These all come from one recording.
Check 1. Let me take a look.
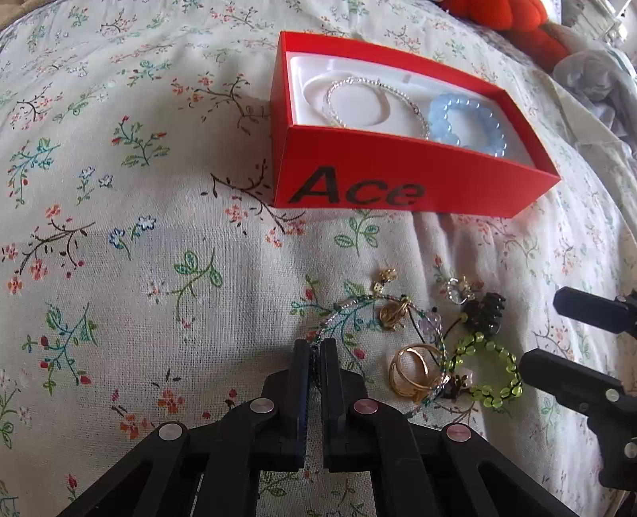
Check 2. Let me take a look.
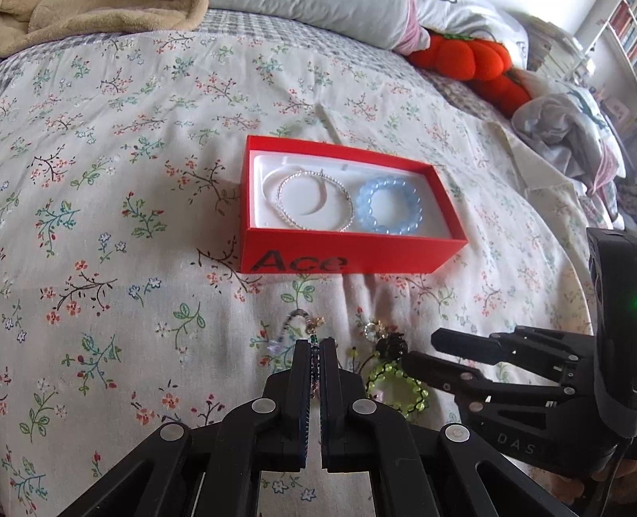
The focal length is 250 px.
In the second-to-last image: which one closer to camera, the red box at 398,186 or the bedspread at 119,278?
Looking at the red box at 398,186 and the bedspread at 119,278, the camera sits closer to the bedspread.

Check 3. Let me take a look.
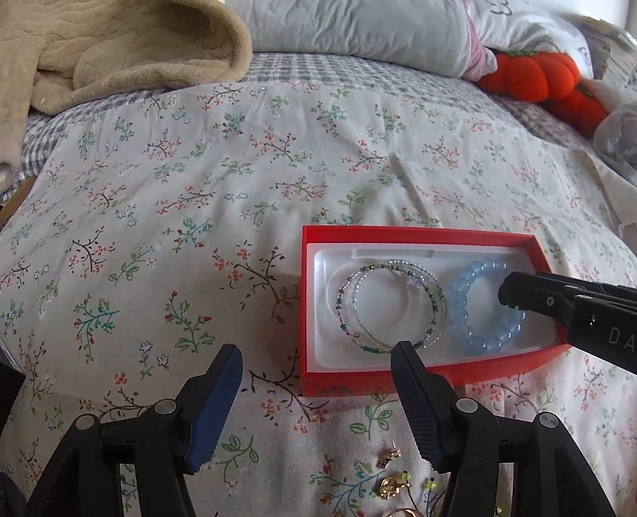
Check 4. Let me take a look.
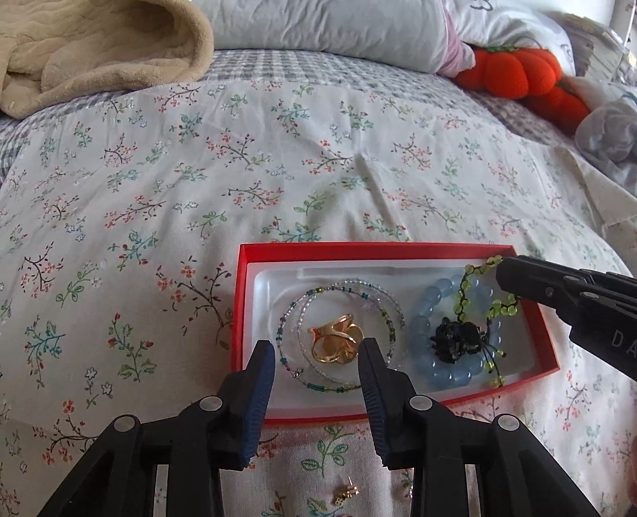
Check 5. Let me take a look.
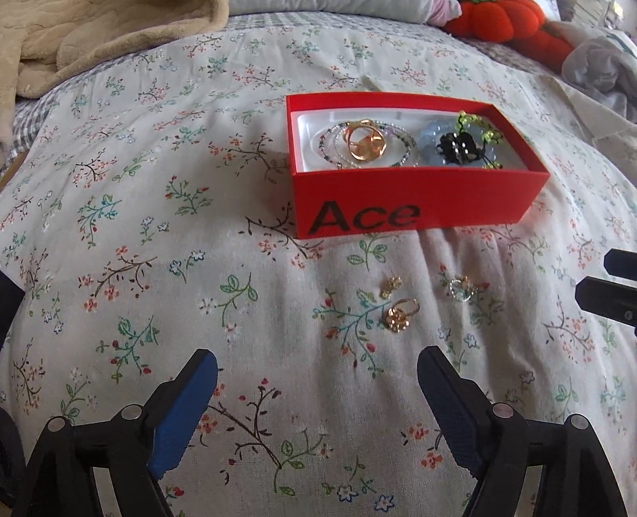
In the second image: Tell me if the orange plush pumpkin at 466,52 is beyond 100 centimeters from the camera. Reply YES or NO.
NO

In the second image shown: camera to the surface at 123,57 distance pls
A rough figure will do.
Relative to the camera, the surface at 123,57 sits at a depth of 27 centimeters.

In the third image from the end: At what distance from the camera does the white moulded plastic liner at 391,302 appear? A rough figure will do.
In camera coordinates, the white moulded plastic liner at 391,302 has a depth of 18 centimeters.

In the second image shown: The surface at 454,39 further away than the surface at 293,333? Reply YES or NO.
YES

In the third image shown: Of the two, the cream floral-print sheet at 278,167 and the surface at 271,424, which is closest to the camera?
Between the cream floral-print sheet at 278,167 and the surface at 271,424, the one more in the foreground is the surface at 271,424.

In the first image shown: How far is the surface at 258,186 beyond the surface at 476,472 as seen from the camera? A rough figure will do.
The depth of the surface at 258,186 minus the depth of the surface at 476,472 comes out to 10 centimeters.

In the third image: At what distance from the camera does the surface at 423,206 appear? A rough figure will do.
The surface at 423,206 is at a depth of 27 centimeters.

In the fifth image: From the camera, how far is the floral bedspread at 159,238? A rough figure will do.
The camera is separated from the floral bedspread at 159,238 by 18 centimeters.

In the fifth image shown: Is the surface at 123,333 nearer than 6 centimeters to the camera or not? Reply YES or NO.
NO

